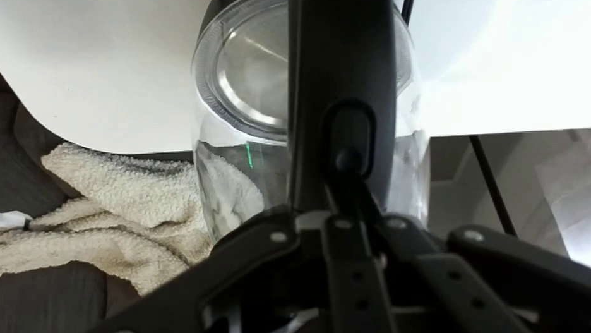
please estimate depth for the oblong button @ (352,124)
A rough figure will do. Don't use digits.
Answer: Six inches.
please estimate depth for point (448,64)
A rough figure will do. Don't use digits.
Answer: Sixteen inches.
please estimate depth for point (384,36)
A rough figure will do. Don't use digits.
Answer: Seven inches.
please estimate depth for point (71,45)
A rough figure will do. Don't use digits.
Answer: Fifteen inches.
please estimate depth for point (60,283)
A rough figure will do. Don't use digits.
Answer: Forty-nine inches.
